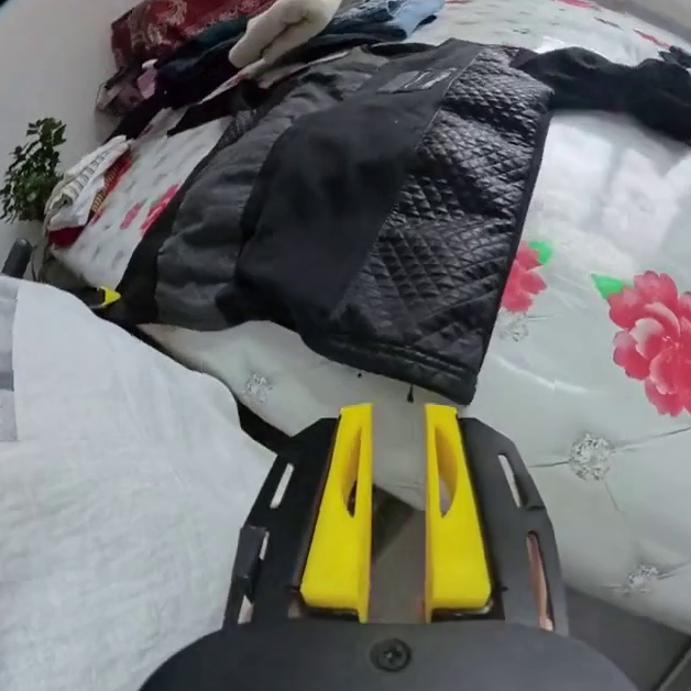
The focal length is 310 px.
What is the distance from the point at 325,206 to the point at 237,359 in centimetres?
18.5

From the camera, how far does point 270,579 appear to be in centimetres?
5.4

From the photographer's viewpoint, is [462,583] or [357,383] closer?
[462,583]

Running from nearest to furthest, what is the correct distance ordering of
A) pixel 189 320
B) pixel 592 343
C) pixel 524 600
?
pixel 524 600, pixel 592 343, pixel 189 320

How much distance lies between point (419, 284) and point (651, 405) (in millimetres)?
215

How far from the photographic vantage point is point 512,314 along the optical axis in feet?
0.756

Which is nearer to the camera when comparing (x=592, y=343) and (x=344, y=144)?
(x=592, y=343)

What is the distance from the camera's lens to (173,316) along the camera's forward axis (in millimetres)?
375

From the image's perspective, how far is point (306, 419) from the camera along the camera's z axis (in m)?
0.267

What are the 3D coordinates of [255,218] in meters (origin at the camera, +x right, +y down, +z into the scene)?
(-0.106, -0.151, 0.348)

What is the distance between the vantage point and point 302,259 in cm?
30.4

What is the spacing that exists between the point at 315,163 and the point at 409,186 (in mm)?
119

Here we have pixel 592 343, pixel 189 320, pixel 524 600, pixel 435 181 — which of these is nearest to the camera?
pixel 524 600

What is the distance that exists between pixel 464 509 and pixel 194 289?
0.375 metres

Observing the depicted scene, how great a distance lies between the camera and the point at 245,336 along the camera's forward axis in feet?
1.065

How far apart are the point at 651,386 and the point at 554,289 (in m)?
0.116

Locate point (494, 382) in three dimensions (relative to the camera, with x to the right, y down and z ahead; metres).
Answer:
(0.113, 0.025, 0.215)

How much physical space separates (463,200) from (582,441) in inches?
9.20

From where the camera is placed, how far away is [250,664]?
3.3 cm

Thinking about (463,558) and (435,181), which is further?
(435,181)

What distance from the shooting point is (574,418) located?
0.594 feet

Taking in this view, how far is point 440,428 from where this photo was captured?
9.5 centimetres

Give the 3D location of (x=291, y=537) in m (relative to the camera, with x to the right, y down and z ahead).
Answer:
(-0.014, 0.045, 0.064)
